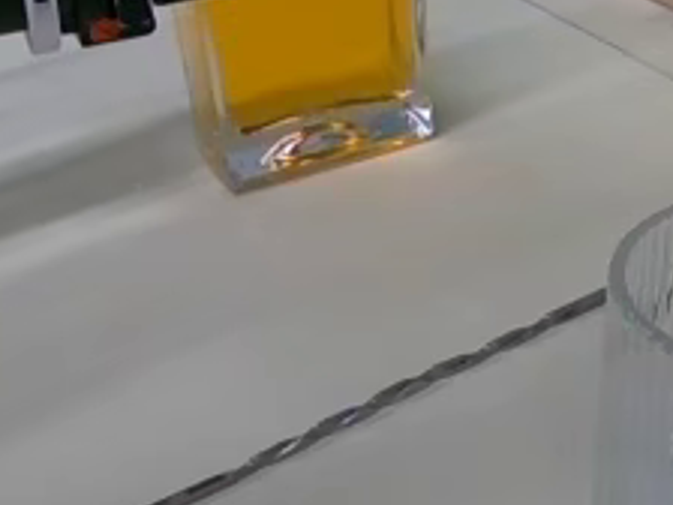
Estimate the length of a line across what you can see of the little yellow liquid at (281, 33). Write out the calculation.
Physical size ~ 8.9 cm
Edge pixels: (183, 50), (417, 11)
Apparent size = sqrt((417 - 183)**2 + (50 - 11)**2) = 237 px
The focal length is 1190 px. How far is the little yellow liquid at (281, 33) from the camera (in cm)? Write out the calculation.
Distance from the camera = focal length * physical size / apparent size = 1190 * 8.9 / 237 = 44.7 cm
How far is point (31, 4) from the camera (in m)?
0.389
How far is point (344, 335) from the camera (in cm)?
38.2
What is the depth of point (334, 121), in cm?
45.5
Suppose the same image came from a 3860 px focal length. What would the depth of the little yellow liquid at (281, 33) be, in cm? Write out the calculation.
Distance from the camera = focal length * physical size / apparent size = 3860 * 8.9 / 237 = 145.0 cm
